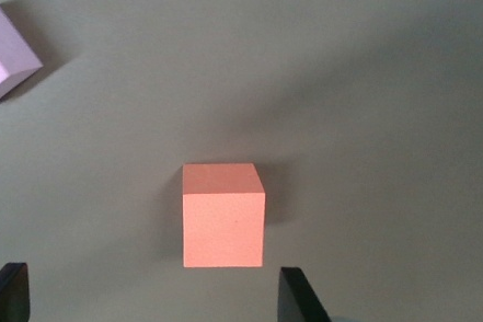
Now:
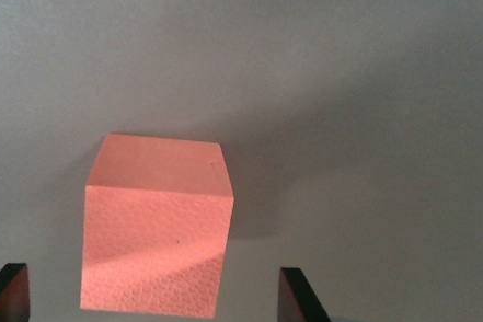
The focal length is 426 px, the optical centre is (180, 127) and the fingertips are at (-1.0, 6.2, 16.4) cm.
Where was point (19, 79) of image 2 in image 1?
[127, 137]
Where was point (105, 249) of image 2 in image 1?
[195, 229]
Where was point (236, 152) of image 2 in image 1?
[263, 168]
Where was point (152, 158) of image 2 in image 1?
[214, 175]
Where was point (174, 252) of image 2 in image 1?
[234, 227]
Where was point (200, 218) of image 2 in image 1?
[247, 206]
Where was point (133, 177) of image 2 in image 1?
[206, 188]
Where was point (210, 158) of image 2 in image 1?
[248, 172]
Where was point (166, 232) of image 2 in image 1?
[228, 216]
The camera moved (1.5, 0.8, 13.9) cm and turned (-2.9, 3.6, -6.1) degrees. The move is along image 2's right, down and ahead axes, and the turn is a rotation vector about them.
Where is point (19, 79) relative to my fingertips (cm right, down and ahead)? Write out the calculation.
Same point in image 1: (127, 137)
Lens distortion: small
With the camera's turn undone = (127, 137) rotated by (2.9, -3.6, 6.1) degrees = (100, 108)
Disparity in x = 100 - 19 = 81 px
Pixels from centre = 100 - 180 = -80 px
Depth = (focal length · move right - pixels from centre · move ahead) / disparity = (426 · 1.5 - (-80) · 13.9) / 81 = (639 - (-1112)) / 81 = 1751 / 81 = 21.6 cm
Right of the camera = (x - centre x) · depth / focal length = (19 - 180) · 21.6 / 426 = -8.2 cm
Down from the camera = (y - centre y) · depth / focal length = (79 - 127) · 21.6 / 426 = -2.4 cm
Offset = (right, down, depth) - fingertips = (-8.2, -2.4, 21.6) - (-1.0, 6.2, 16.4) = (-7.2, -8.6, 5.2) cm
If I closed now, would that point be between the fingertips? no
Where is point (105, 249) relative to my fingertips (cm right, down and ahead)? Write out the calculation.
Same point in image 1: (195, 229)
Lens distortion: small
With the camera's turn undone = (195, 229) rotated by (2.9, -3.6, 6.1) degrees = (159, 206)
Disparity in x = 159 - 105 = 54 px
Pixels from centre = 159 - 180 = -21 px
Depth = (focal length · move right - pixels from centre · move ahead) / disparity = (426 · 1.5 - (-21) · 13.9) / 54 = (639 - (-291.9)) / 54 = 930.9 / 54 = 17.2 cm
Right of the camera = (x - centre x) · depth / focal length = (105 - 180) · 17.2 / 426 = -3.0 cm
Down from the camera = (y - centre y) · depth / focal length = (249 - 127) · 17.2 / 426 = 4.9 cm
Offset = (right, down, depth) - fingertips = (-3.0, 4.9, 17.2) - (-1.0, 6.2, 16.4) = (-2.0, -1.3, 0.8) cm
If I closed now, would that point be between the fingertips? maybe
